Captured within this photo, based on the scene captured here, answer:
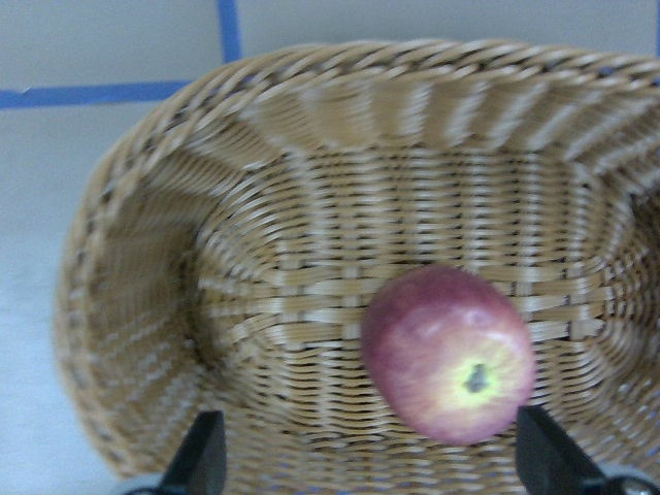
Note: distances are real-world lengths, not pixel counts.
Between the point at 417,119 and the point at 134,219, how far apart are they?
134 mm

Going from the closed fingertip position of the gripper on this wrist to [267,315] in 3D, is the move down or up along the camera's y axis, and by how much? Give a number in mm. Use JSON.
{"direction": "up", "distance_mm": 22}

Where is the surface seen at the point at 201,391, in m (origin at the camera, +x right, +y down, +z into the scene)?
(-0.070, 0.077, 0.256)

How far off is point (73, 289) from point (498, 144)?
0.209m

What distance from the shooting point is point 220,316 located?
0.254m

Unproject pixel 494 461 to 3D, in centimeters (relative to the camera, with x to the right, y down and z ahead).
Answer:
(9.2, 12.1, 27.0)

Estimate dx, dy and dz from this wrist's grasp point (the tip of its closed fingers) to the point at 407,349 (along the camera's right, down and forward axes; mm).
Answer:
(20, -15, 40)

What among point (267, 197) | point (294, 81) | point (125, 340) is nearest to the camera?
point (294, 81)

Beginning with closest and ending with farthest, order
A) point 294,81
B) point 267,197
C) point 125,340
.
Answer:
point 294,81
point 125,340
point 267,197

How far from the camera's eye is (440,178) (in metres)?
0.252

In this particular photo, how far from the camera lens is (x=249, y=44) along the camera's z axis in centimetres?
24.6

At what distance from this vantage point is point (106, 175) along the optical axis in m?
0.185

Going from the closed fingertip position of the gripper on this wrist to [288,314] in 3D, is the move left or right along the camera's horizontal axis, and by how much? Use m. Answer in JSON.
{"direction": "left", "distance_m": 0.035}

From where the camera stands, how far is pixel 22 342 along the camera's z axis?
0.264 metres

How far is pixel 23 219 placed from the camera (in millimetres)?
253

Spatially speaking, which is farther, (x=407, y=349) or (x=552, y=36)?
(x=552, y=36)

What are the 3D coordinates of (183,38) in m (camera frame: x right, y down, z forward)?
(-0.076, -0.106, 0.244)

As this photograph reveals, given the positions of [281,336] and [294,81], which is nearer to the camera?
[294,81]

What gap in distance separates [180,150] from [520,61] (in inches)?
5.51

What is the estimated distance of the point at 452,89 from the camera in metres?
0.200

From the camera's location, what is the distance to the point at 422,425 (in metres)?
0.203

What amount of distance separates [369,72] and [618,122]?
12.2cm

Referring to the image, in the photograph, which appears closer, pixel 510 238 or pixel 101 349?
pixel 101 349

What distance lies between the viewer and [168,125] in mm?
184

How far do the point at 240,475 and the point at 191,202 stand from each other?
0.140m

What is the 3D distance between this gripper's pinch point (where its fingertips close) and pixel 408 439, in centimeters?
12.6
